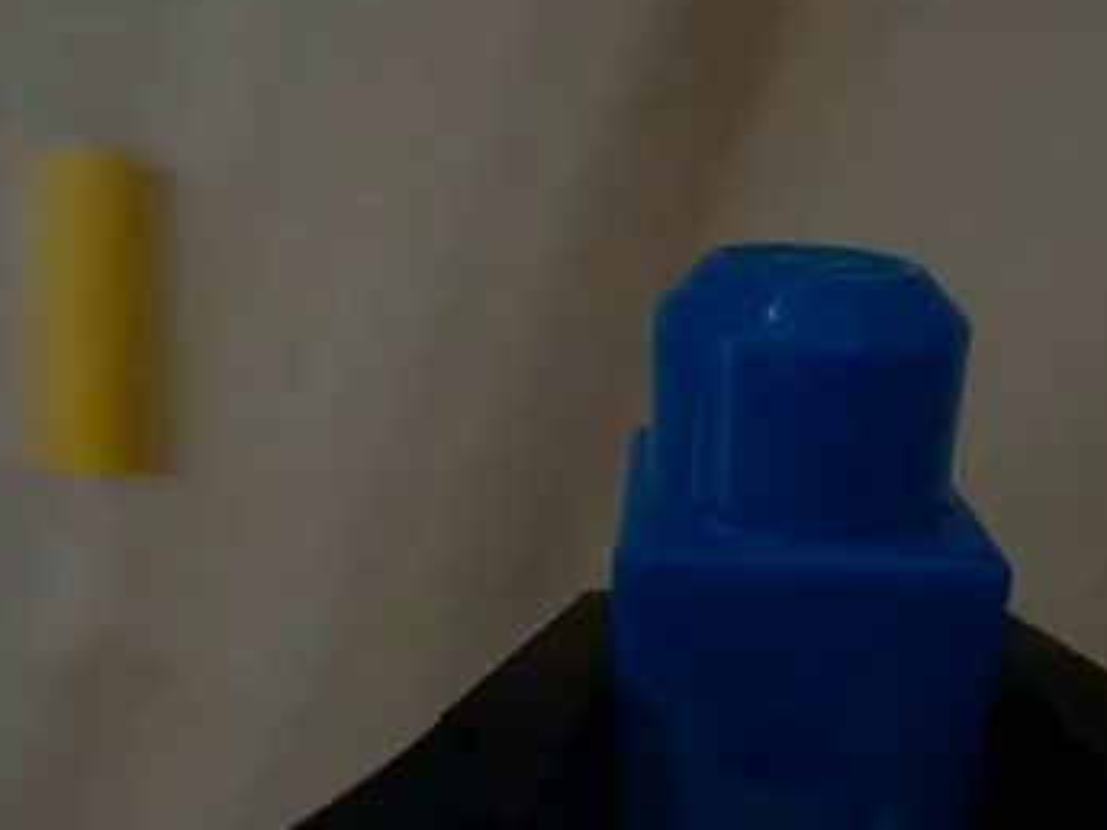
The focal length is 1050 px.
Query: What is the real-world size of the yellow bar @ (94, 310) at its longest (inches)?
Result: ~3.0in
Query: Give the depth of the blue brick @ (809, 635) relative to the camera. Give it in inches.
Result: ~3.2in
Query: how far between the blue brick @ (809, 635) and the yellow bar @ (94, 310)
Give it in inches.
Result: ~8.8in
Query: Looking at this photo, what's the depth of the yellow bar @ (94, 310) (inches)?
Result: ~9.5in
